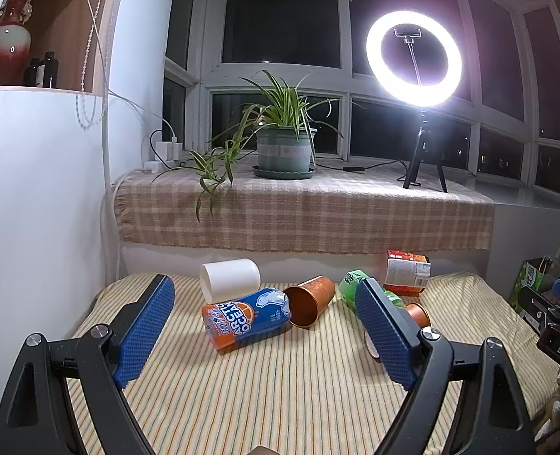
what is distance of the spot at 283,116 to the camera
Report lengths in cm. 52.6
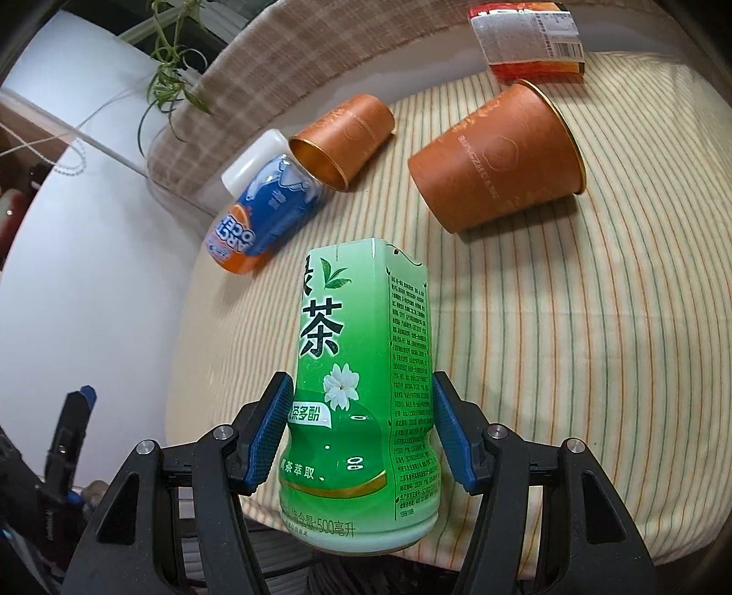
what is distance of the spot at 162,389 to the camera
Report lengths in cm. 40.7
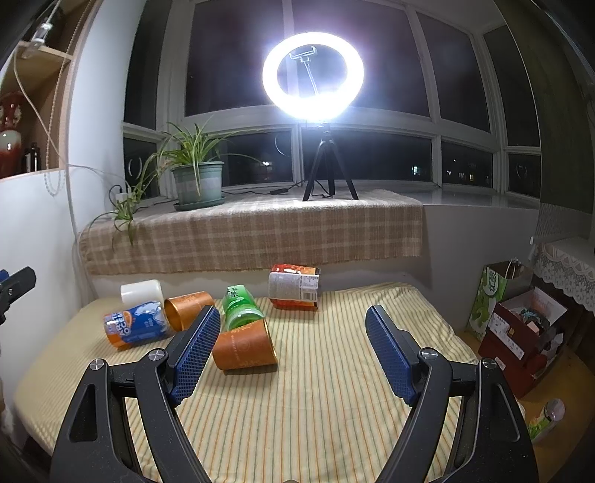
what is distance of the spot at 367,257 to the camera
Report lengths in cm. 49.7
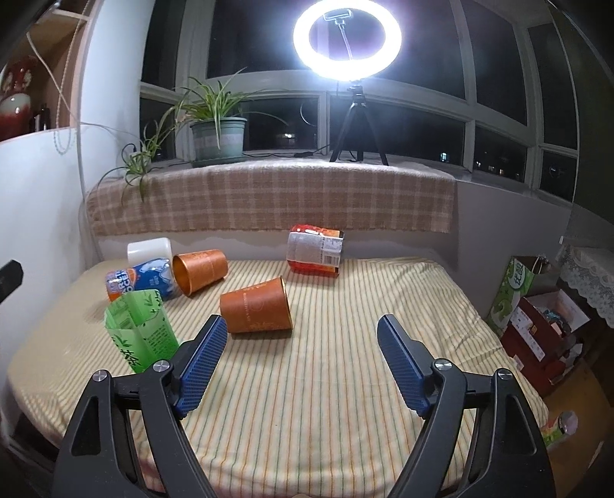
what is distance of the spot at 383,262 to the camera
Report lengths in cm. 45.1
